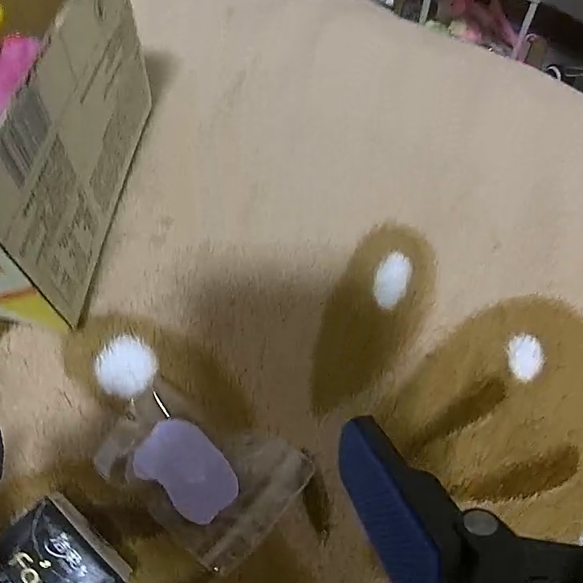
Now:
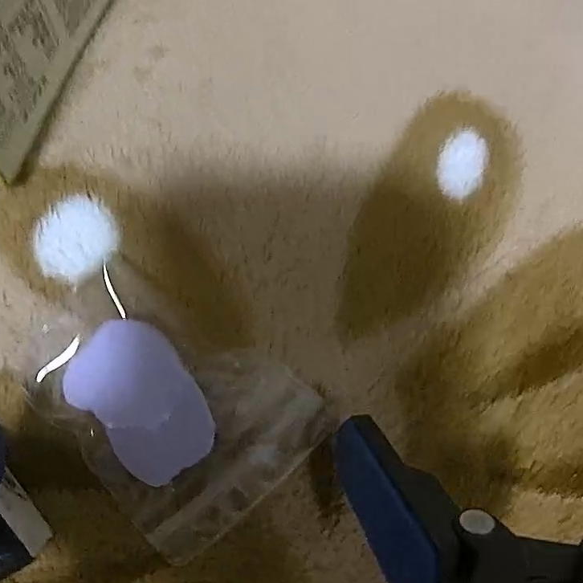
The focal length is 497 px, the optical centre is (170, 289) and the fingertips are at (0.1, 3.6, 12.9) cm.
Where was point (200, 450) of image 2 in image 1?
[229, 497]
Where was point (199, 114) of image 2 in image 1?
[203, 267]
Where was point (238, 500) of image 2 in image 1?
[258, 527]
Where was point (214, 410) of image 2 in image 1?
[236, 469]
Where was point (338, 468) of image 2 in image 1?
[338, 483]
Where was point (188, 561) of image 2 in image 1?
[229, 573]
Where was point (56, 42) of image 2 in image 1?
[96, 222]
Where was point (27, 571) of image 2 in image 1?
out of view
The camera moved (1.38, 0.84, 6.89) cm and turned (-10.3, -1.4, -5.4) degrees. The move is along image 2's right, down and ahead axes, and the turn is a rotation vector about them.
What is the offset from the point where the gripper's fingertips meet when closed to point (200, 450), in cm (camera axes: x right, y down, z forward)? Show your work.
In image 1: (229, 497)
Lens distortion: too large to triangulate
Depth by eye ≈ 11.8 cm
Right of the camera ≈ 0.7 cm
Down from the camera ≈ 4.0 cm
Offset = (right, down, depth) - fingertips = (0.7, 4.0, 11.8) - (0.1, 3.6, 12.9) = (0.6, 0.4, -1.1) cm
Is that point where the fingertips would close? yes
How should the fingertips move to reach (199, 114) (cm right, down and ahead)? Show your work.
In image 1: (203, 267)
Lens distortion: too large to triangulate
Depth by eye ≈ 15.3 cm
Right of the camera ≈ 0.9 cm
Down from the camera ≈ -5.6 cm
Offset = (right, down, depth) - fingertips = (0.9, -5.6, 15.3) - (0.1, 3.6, 12.9) = (0.8, -9.2, 2.4) cm
Is that point where the fingertips would close? no
